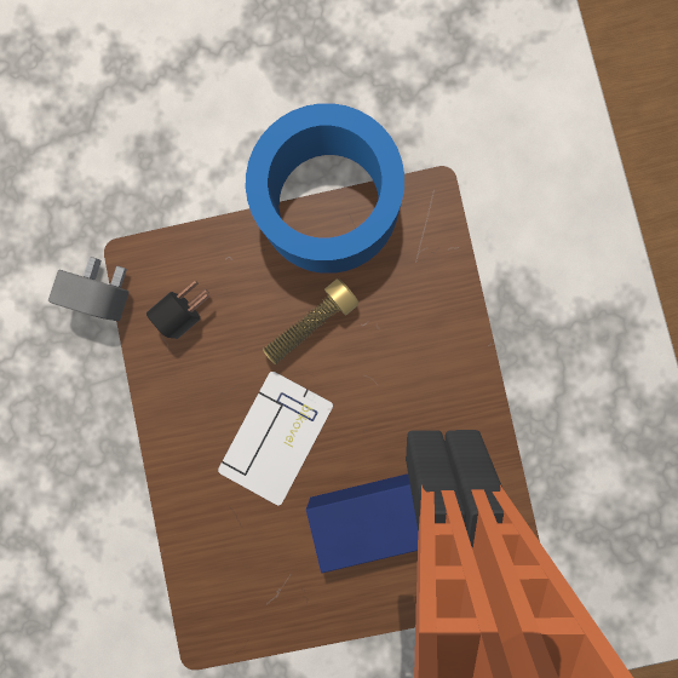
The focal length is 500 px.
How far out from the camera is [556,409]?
364 millimetres

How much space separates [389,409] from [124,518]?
215 mm

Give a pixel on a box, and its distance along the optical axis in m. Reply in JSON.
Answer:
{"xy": [363, 523], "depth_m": 0.334}

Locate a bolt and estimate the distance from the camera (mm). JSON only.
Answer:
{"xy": [314, 321], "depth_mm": 356}

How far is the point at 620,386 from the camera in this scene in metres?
0.363

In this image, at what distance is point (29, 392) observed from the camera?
38.1 cm

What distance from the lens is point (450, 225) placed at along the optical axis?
37.3 cm

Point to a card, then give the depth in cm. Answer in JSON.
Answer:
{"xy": [275, 437], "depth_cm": 37.0}

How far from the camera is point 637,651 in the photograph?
35.4 cm

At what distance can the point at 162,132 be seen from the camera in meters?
0.385

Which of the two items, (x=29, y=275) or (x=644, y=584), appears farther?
(x=29, y=275)

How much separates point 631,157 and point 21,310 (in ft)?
4.712

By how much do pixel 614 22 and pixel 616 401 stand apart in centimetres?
140.4

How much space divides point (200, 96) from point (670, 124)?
4.548 ft

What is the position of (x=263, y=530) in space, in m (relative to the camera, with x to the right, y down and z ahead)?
(-0.056, 0.142, 0.369)

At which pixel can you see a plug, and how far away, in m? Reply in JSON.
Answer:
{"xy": [177, 312], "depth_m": 0.347}

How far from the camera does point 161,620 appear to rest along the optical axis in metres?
0.369

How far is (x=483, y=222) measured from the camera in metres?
0.372

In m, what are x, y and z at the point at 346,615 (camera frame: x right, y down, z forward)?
(0.006, 0.203, 0.363)
